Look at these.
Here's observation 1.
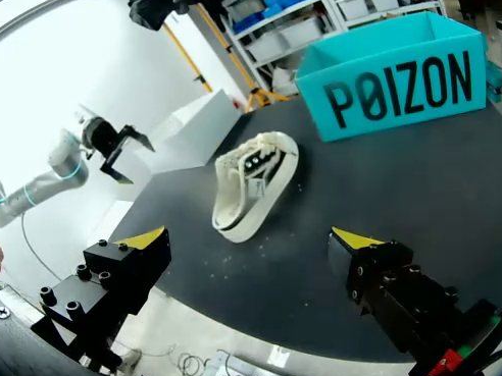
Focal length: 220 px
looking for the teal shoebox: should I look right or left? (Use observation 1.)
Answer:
Right
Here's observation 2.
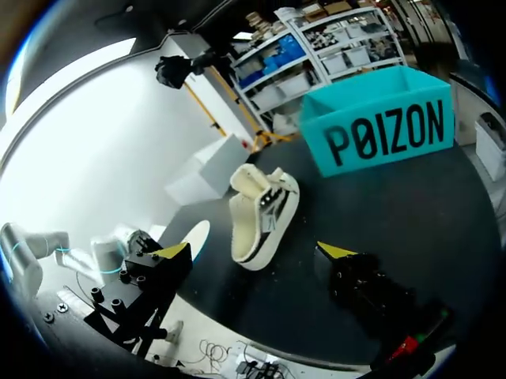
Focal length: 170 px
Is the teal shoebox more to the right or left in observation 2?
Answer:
Right
